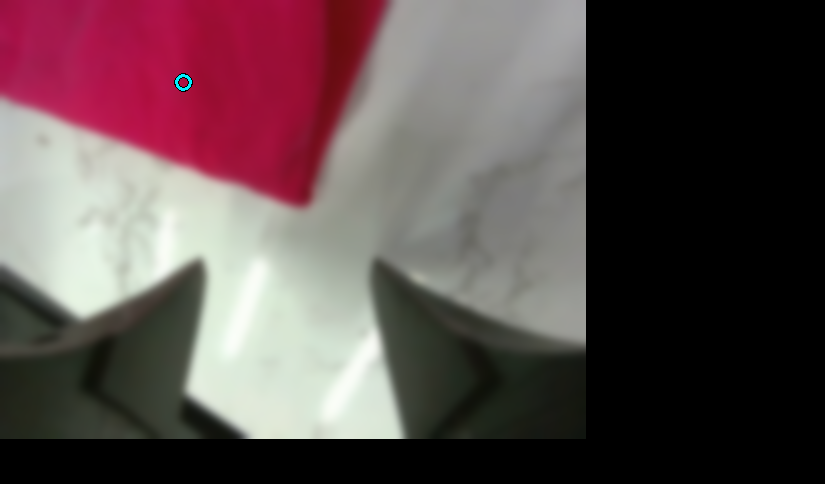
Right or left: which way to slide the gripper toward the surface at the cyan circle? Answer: left
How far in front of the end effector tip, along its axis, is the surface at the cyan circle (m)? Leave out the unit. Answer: 0.045
